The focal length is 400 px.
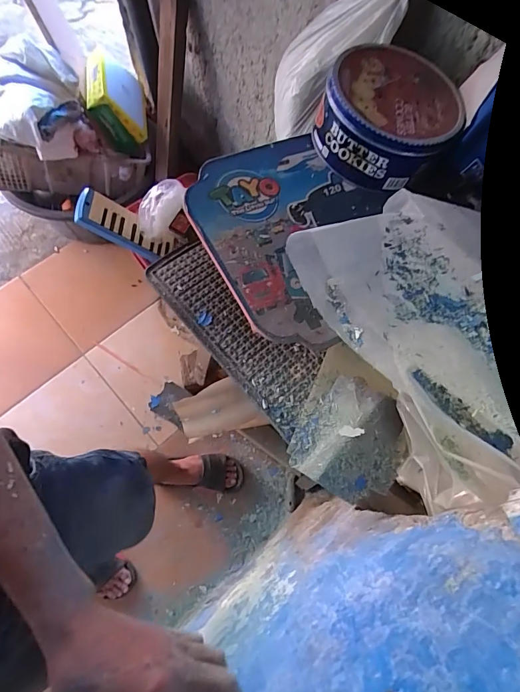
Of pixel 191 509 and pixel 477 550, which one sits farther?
pixel 191 509

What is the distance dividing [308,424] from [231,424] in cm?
44.3

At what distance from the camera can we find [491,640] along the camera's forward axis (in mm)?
199

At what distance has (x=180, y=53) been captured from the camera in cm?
118.9

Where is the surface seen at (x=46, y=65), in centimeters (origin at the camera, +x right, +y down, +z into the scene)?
(-55.3, -72.7, 103.7)

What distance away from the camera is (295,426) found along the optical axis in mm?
542

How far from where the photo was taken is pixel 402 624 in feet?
0.88

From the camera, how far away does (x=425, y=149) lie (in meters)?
0.52

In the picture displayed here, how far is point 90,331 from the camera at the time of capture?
1350 mm

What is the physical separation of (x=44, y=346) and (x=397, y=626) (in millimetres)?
1357

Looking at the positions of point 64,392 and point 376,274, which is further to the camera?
point 64,392

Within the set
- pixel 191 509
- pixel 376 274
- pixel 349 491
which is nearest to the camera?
pixel 376 274

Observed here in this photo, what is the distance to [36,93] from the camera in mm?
1027

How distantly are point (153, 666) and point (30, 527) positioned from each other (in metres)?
0.13

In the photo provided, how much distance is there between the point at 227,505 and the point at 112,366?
1.881 feet

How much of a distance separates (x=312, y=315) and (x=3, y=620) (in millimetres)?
479

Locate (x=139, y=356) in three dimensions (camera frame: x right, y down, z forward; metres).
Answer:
(-0.398, 0.036, 1.323)

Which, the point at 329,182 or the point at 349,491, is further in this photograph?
the point at 329,182

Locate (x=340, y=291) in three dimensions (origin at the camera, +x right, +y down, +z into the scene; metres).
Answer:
(0.074, -0.049, 0.365)

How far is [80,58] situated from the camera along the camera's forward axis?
1.47m

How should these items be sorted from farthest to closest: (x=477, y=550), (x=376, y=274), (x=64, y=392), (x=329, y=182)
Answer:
1. (x=64, y=392)
2. (x=329, y=182)
3. (x=376, y=274)
4. (x=477, y=550)

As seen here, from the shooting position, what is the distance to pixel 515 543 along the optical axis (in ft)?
0.78

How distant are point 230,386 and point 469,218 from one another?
612 mm
